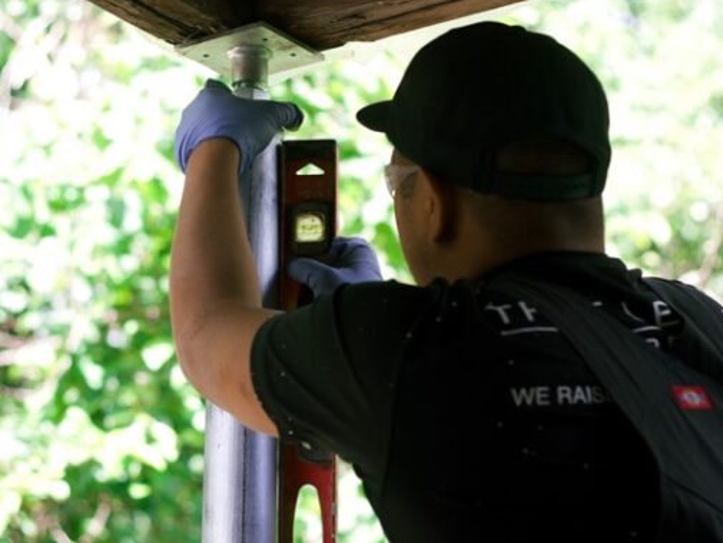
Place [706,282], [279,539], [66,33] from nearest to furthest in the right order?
[279,539], [66,33], [706,282]

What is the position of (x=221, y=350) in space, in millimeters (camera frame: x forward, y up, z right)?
(1589, -94, -167)

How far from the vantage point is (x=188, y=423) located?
5025 mm

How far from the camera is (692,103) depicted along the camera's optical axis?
19.1 feet

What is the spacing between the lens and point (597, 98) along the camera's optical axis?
5.12 feet

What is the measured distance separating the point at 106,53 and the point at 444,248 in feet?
11.6

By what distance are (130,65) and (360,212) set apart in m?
0.97

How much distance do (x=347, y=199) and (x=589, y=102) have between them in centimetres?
299

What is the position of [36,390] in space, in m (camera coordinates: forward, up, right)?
(5.36, -0.48, -1.32)

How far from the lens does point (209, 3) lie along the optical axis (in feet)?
6.89

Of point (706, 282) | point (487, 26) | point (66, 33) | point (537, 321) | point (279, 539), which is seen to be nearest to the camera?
point (537, 321)

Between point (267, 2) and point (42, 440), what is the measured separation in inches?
117

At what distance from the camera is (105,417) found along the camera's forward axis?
491 cm

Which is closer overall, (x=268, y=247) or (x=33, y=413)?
(x=268, y=247)

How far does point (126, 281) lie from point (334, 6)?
287 cm

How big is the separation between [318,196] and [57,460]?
9.04 feet

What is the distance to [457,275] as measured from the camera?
157 centimetres

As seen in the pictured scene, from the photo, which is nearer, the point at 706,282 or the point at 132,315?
the point at 132,315

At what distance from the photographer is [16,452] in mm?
4702

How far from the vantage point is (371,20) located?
2135mm

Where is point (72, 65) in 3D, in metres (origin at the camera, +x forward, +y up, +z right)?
(5.03, 0.79, -1.10)

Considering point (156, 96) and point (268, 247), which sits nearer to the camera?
point (268, 247)

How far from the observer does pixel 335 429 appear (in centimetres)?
141
